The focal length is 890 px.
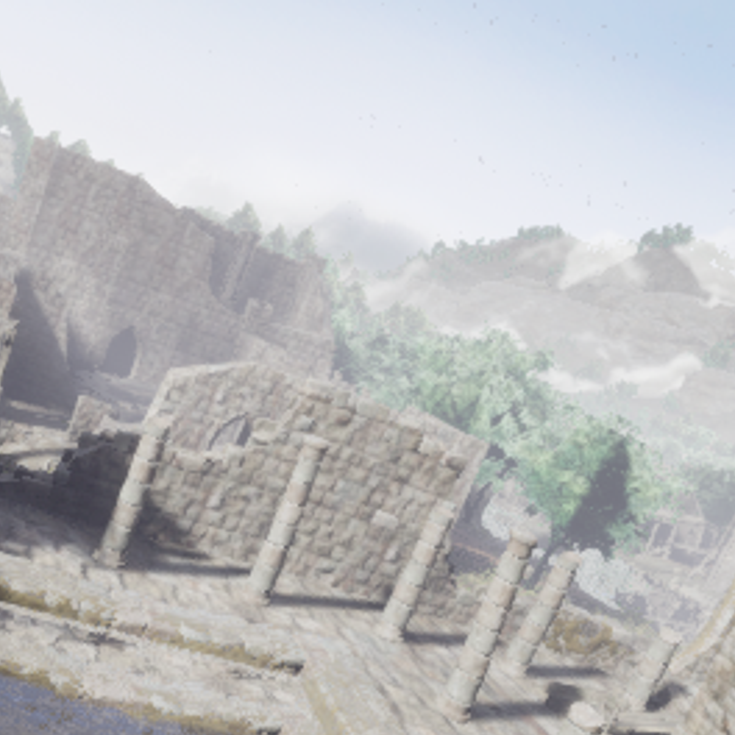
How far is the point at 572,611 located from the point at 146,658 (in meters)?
14.6

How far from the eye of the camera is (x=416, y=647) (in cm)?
2095

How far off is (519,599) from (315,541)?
20.9 ft

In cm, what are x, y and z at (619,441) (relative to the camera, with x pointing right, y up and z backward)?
(1080, -364, -4139)

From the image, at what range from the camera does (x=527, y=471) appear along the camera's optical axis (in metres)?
42.3

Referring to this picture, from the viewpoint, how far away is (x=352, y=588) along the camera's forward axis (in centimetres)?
2312

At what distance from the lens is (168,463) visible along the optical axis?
68.7ft

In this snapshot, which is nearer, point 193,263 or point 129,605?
point 129,605

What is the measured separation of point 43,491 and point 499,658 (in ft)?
40.5

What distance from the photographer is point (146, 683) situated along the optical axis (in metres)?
14.4

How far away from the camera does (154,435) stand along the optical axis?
18.0 meters

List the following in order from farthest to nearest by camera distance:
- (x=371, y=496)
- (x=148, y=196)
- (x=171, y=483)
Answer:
(x=148, y=196) → (x=371, y=496) → (x=171, y=483)

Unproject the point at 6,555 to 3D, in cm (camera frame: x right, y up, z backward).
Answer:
(-680, -355, -1565)

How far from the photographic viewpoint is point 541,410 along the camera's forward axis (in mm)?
60926

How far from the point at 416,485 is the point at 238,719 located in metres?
9.92

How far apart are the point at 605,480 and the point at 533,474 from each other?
308 cm

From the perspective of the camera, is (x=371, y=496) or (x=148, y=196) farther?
(x=148, y=196)

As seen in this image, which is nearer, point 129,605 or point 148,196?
point 129,605

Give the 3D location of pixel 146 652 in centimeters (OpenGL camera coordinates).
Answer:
(-413, -535, -1560)

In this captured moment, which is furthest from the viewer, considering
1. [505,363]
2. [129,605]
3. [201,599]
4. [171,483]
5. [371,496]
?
[505,363]

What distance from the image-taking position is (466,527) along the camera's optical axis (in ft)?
192

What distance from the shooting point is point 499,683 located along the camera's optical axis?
20953 mm

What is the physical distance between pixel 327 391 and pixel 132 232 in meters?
31.7
